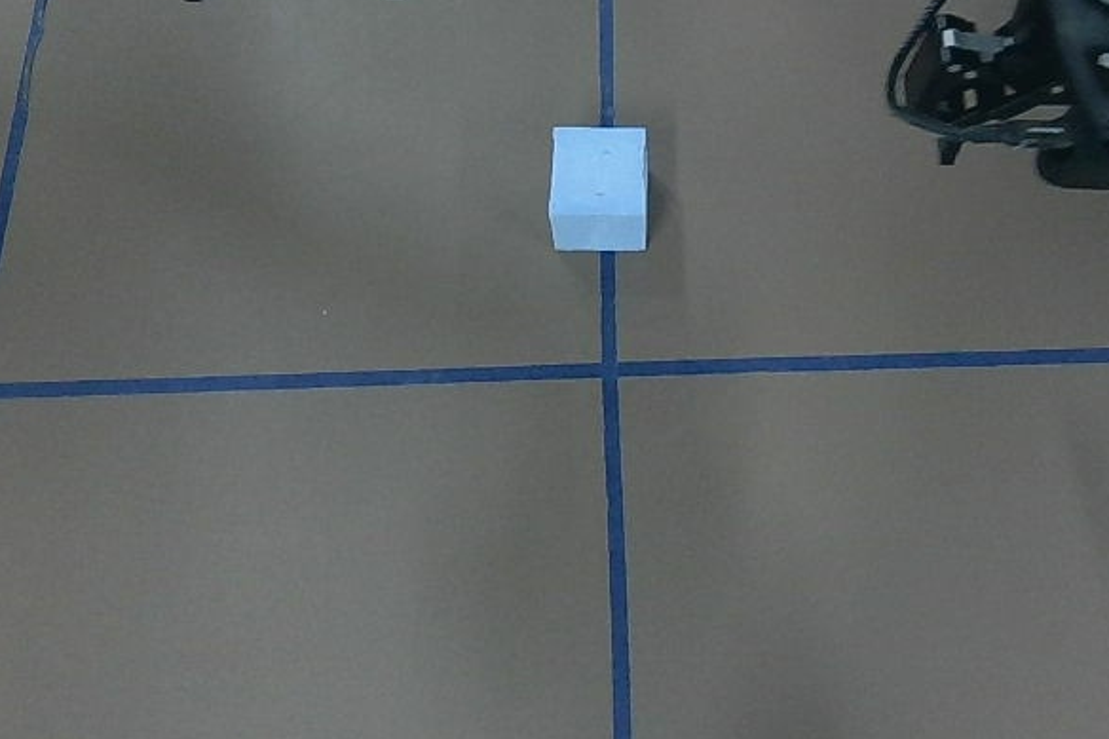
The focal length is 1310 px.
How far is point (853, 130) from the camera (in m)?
0.915
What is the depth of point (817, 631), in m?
0.775
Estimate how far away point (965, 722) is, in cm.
75.6
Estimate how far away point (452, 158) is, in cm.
88.8
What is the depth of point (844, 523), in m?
0.801
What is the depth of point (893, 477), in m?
0.810
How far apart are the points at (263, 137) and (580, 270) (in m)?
0.238
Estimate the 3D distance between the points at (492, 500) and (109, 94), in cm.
39.0
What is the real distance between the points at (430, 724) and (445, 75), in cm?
42.4
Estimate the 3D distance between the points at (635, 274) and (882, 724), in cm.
31.1
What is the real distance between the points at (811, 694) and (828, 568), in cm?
7.2
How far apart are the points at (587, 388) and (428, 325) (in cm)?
11.2
